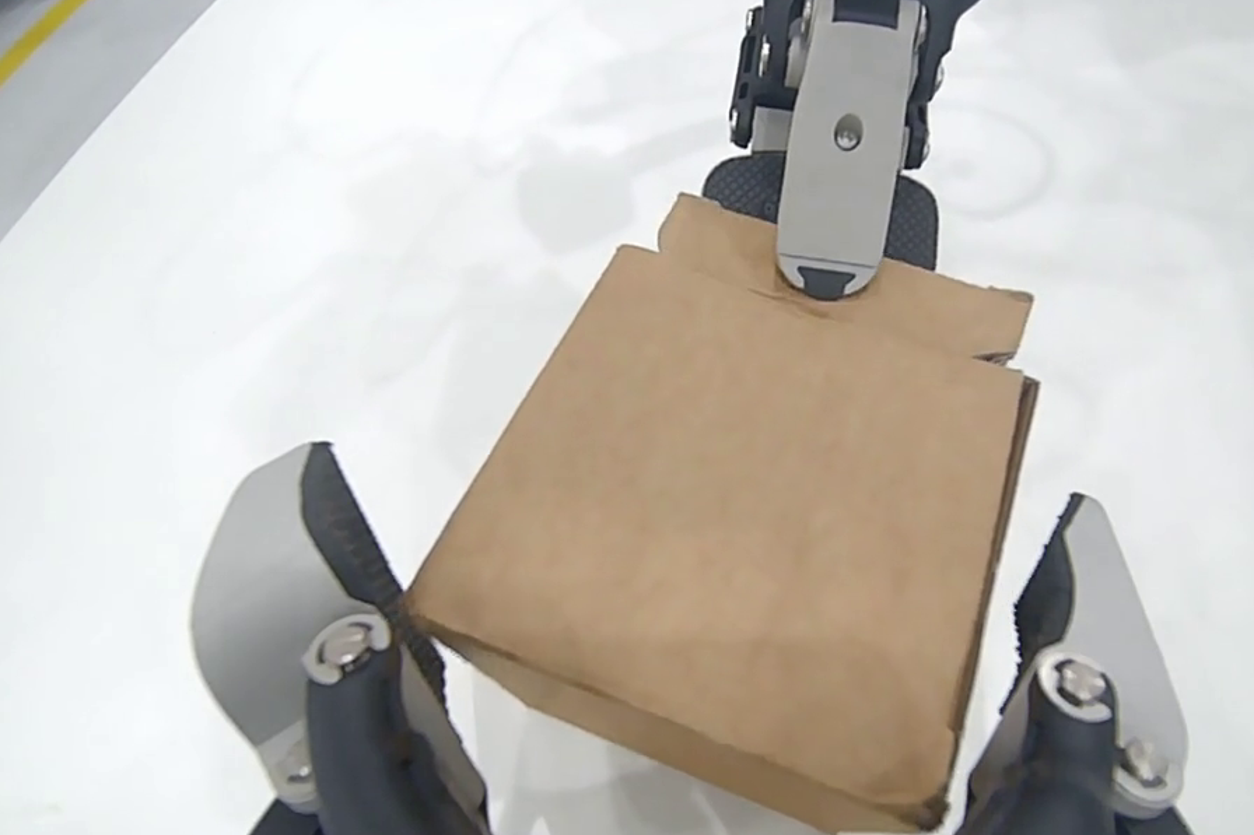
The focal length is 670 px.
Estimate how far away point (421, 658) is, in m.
0.097
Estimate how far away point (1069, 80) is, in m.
0.301
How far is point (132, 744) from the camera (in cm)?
15.6
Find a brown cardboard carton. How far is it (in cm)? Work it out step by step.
Location: (727, 539)
Opposite edges: (501, 438), (991, 583)
Apparent span = sqrt((991 - 501)**2 + (583 - 438)**2) = 511 px
Physical span ~ 8.1 cm
Distance from the camera = focal length * physical span / apparent span = 670 * 8.1 / 511 = 10.6 cm
